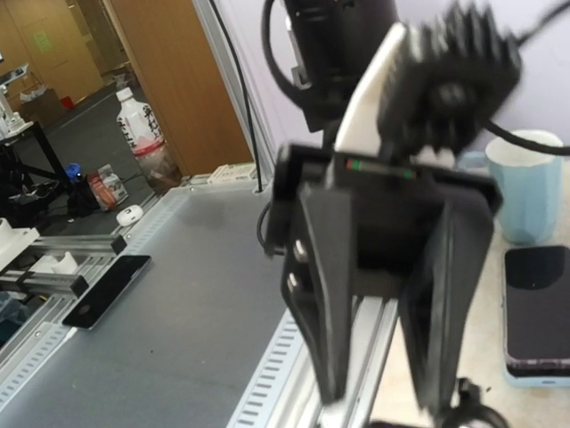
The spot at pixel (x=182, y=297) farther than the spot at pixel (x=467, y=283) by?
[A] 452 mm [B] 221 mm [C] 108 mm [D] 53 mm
[A]
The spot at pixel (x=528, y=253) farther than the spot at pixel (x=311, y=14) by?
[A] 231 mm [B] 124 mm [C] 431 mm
[A]
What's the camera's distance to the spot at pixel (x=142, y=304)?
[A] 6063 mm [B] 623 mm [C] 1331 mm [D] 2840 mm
[B]
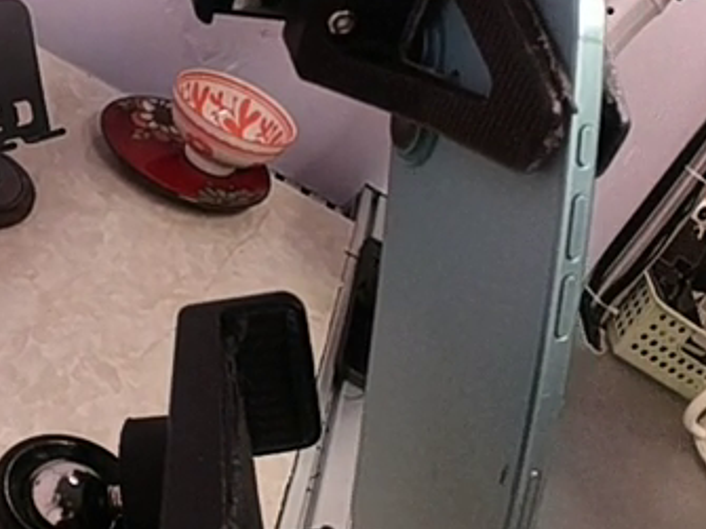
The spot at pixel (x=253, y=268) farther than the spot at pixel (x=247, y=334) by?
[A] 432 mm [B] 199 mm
[A]
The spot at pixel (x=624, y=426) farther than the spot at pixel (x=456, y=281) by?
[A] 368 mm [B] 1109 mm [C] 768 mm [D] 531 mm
[D]
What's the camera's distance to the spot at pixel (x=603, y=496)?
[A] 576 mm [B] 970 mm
[A]
